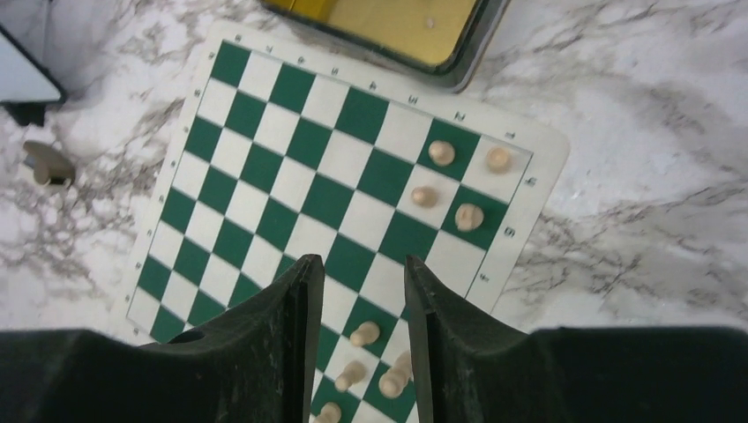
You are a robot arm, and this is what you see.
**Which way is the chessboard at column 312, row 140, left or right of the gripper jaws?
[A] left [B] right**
A

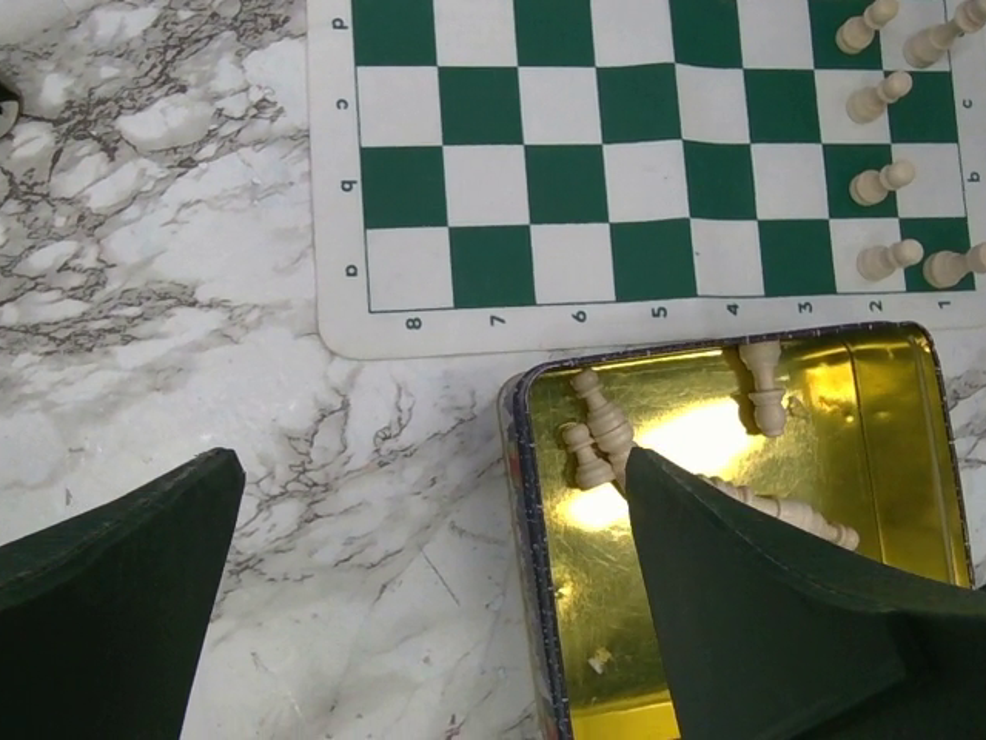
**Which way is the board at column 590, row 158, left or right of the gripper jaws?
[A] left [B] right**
B

